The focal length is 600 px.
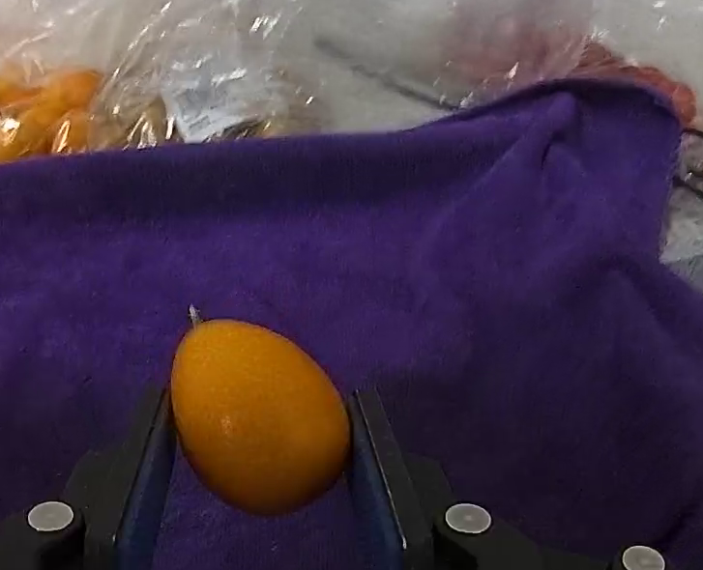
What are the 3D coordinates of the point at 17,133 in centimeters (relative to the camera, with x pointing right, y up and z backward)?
(-16.4, 7.5, -25.6)

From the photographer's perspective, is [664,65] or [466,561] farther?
[664,65]

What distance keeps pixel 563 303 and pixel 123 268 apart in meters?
0.159

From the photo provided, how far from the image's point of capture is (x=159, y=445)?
95 millimetres

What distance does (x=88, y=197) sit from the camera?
0.224 m

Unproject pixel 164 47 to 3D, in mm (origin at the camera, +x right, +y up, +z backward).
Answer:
(-84, 111, -251)

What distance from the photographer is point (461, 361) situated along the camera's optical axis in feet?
0.588

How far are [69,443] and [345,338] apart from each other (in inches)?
3.66

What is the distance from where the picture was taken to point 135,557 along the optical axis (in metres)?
0.074

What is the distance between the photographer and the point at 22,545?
6.4cm

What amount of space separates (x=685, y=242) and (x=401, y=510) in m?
0.192

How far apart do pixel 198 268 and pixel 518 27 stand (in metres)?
0.161

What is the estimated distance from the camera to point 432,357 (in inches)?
7.14

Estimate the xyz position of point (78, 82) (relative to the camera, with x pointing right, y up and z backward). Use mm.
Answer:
(-143, 108, -281)

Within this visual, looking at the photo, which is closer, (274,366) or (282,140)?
(274,366)

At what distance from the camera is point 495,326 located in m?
0.183

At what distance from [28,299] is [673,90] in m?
0.310

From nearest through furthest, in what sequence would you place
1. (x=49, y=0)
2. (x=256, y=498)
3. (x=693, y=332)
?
(x=256, y=498), (x=693, y=332), (x=49, y=0)

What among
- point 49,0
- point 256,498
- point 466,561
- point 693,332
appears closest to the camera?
point 466,561

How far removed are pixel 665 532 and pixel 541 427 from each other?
5.1 centimetres

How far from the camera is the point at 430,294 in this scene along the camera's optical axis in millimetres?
198

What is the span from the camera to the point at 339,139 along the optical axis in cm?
22.2

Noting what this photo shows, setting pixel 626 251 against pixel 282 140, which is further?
pixel 282 140
